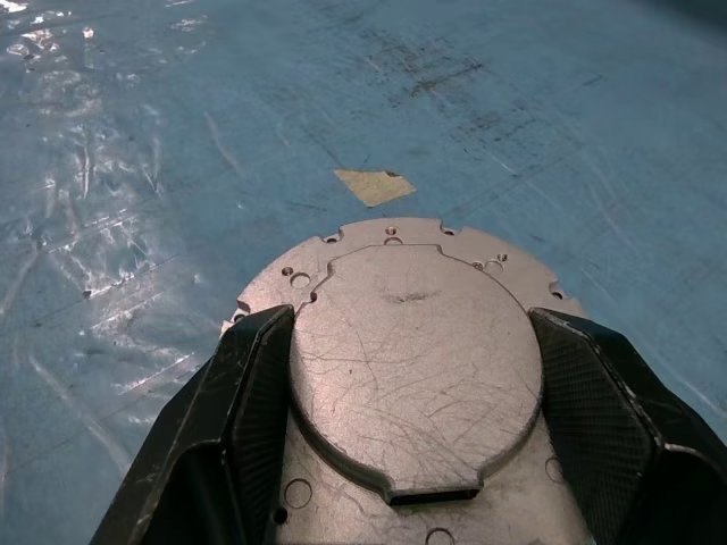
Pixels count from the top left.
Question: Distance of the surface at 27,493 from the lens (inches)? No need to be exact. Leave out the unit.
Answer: 5

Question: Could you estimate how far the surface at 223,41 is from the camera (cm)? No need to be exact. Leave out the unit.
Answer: 26

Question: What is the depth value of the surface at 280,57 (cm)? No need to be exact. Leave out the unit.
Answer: 25

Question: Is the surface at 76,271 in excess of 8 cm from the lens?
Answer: yes

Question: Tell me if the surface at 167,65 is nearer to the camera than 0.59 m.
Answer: yes

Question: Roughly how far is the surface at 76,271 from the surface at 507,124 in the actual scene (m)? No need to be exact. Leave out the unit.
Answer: 0.20

